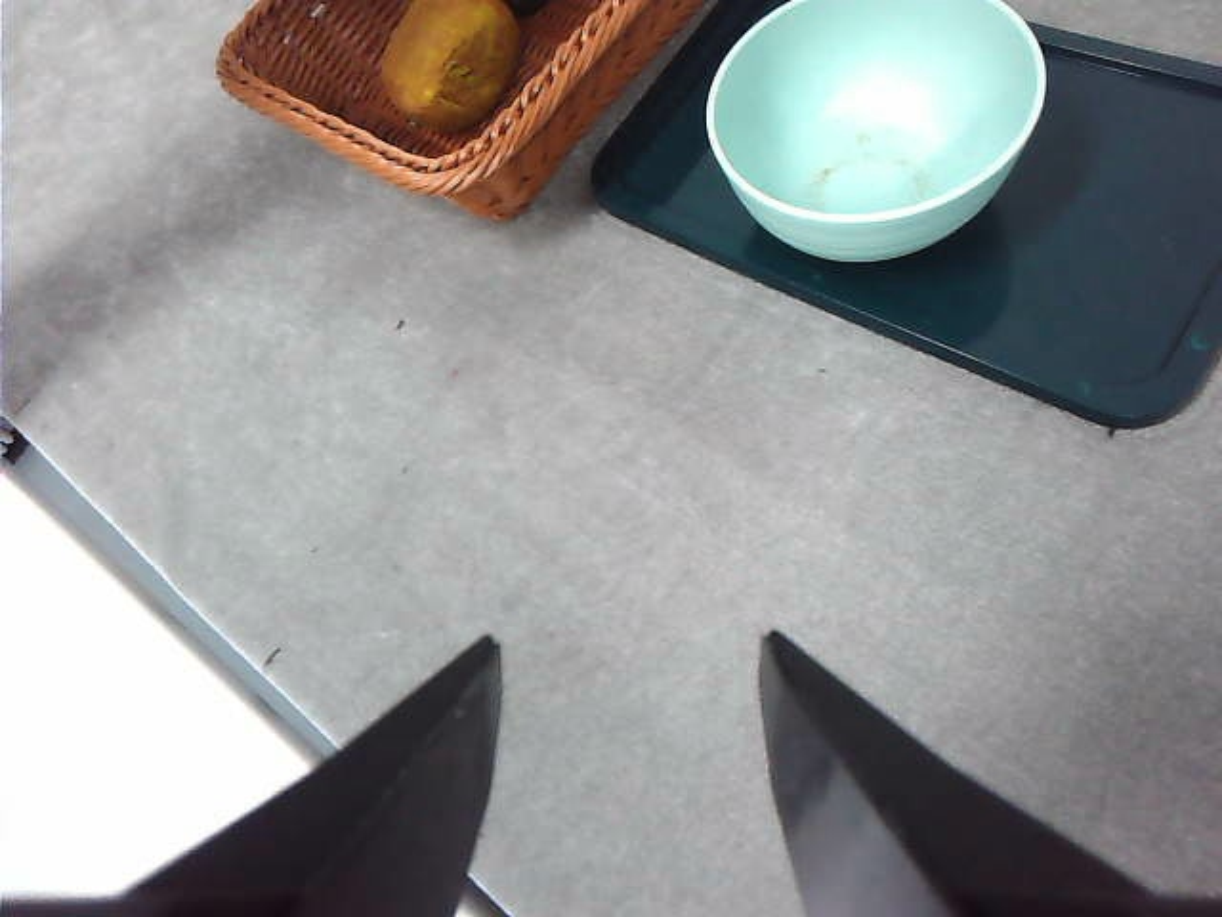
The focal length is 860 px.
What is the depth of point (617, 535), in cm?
33.5
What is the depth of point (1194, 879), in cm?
24.6
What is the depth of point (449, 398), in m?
0.383
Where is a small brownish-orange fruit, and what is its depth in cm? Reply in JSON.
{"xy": [453, 54], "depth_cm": 40.6}
